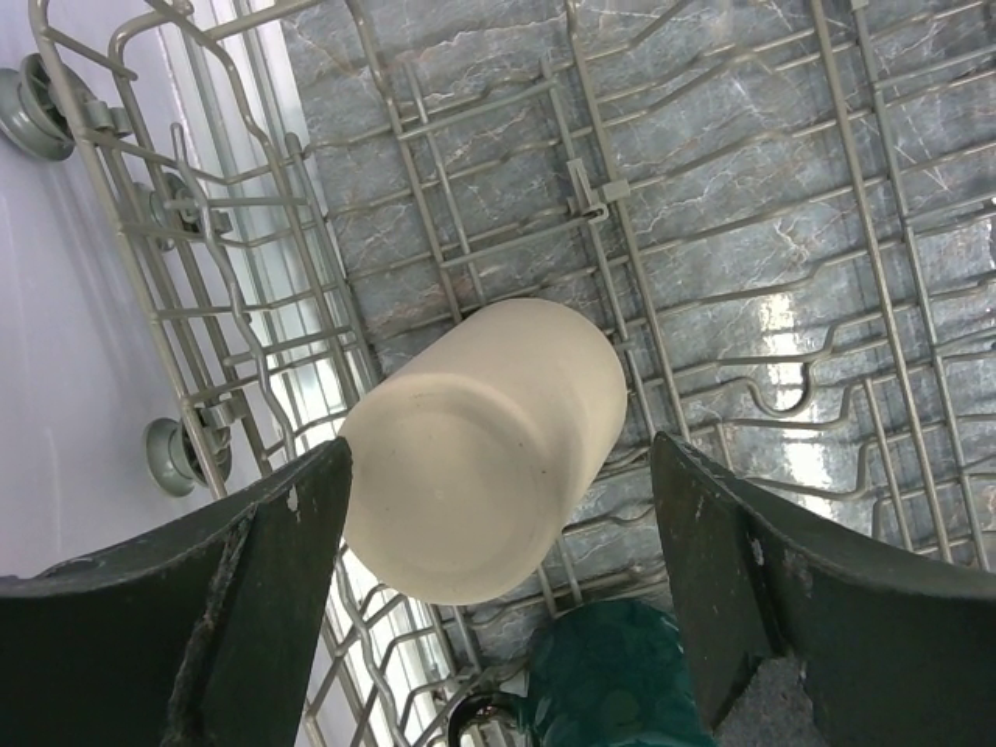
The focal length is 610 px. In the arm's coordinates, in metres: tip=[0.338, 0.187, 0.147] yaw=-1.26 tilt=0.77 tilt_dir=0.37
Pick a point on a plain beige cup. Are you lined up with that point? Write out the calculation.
Plain beige cup: pixel (478, 447)
Where the gripper would land if lowered straight down: (499, 451)
Error right in the picture ≈ -0.006 m
Error up in the picture ≈ 0.002 m
Picture right, in the arm's axes = (cos(yaw), sin(yaw)) = (cos(-1.26), sin(-1.26)) = (0.306, -0.952)
Picture up, in the arm's axes = (-sin(yaw), cos(yaw)) = (0.952, 0.306)
Move = error right * picture right + error up * picture up = -0.006 * (0.306, -0.952) + 0.002 * (0.952, 0.306) = (0.000, 0.006) m
Target = tip + move = (0.338, 0.187) + (0.000, 0.006) = (0.338, 0.193) m
Length of the move = sqrt(0.000^2 + 0.006^2) = 0.006 m
Lined up (within 0.02 m)? 0.006 < 0.02, so yes
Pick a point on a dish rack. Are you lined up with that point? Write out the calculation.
Dish rack: pixel (710, 234)
Where the gripper would land if lowered straight down: (499, 451)
Error right in the picture ≈ 0.081 m
Error up in the picture ≈ 0.067 m
Picture right, in the arm's axes = (cos(yaw), sin(yaw)) = (cos(-1.26), sin(-1.26)) = (0.306, -0.952)
Picture up, in the arm's axes = (-sin(yaw), cos(yaw)) = (0.952, 0.306)
Move = error right * picture right + error up * picture up = 0.081 * (0.306, -0.952) + 0.067 * (0.952, 0.306) = (0.089, -0.057) m
Target = tip + move = (0.338, 0.187) + (0.089, -0.057) = (0.427, 0.130) m
Length of the move = sqrt(0.089^2 + (-0.057)^2) = 0.106 m
Lined up (within 0.02 m)? 0.106 >= 0.02, so no
